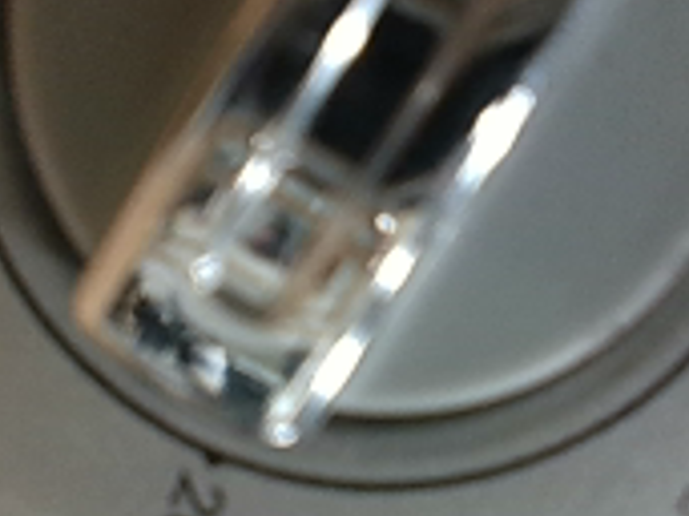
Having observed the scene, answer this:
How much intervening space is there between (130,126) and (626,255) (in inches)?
0.97

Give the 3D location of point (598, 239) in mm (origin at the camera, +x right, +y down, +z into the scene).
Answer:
(12, -1, 60)

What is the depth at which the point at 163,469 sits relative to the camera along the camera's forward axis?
0.204ft

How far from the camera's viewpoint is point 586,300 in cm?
6.0

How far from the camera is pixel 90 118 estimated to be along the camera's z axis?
0.196 feet

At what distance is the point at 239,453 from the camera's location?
0.205 feet

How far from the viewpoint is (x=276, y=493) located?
2.46 inches

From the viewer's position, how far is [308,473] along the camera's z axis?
2.46 inches

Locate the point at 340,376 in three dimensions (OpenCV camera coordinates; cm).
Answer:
(0.0, 0.6, 5.9)

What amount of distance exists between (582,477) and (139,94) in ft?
0.096

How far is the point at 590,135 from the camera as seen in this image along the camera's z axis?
5.9 cm

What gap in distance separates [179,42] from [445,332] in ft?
0.062

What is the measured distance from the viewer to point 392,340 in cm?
5.9

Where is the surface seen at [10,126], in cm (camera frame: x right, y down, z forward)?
(-1.7, -0.7, 6.2)

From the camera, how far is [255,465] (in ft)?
0.205

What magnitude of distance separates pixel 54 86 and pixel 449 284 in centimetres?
2.1
